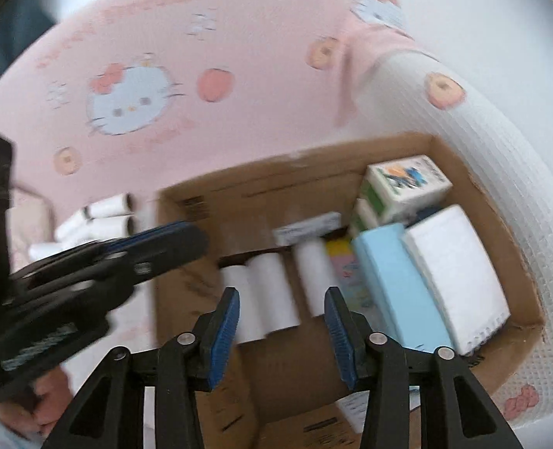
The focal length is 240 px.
how far away is the spot at pixel <171, 89> from the camera in this shot
376 millimetres.
What is the depth value of the spot at pixel <256, 423>?
208 millimetres.
dist the spot at pixel <171, 89> to the spot at pixel <308, 169>?
344 millimetres.
Along the viewing direction, how far away is the spot at pixel <354, 336>?
78 millimetres.
What's the distance from my viewpoint to the spot at pixel <475, 190>?
178 millimetres.
Work out how far the spot at pixel <475, 190> is from the spot at pixel <256, 423>.
352 millimetres.
